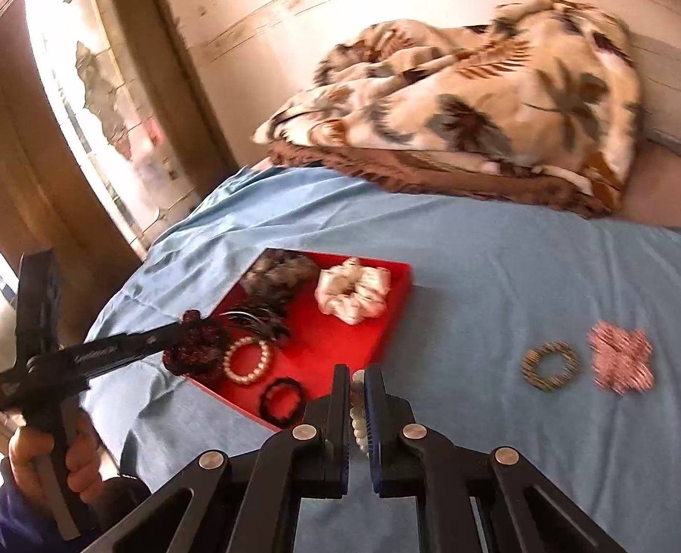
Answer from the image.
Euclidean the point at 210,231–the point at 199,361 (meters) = 0.406
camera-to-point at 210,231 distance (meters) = 0.646
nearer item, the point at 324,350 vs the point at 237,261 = point at 324,350
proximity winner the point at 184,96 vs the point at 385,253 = point at 385,253
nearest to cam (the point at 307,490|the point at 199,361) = point at 307,490
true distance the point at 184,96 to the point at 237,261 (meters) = 0.928
